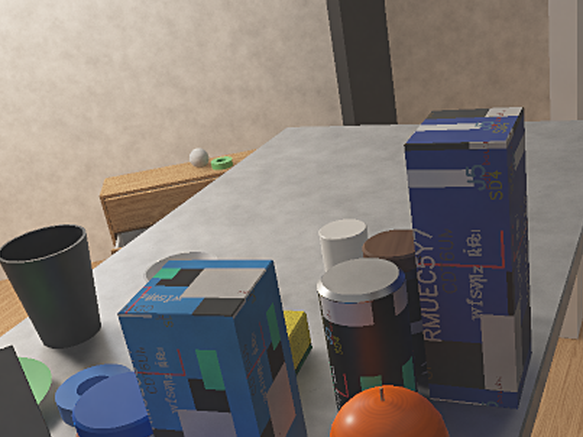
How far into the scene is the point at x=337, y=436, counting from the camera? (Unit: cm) 49.7 cm.
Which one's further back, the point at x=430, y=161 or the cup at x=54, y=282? The cup at x=54, y=282.
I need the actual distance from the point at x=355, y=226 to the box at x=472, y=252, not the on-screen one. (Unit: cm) 30.0 cm.
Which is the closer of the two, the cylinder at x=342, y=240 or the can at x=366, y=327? The can.
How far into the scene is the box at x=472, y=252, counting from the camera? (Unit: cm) 54.3 cm.
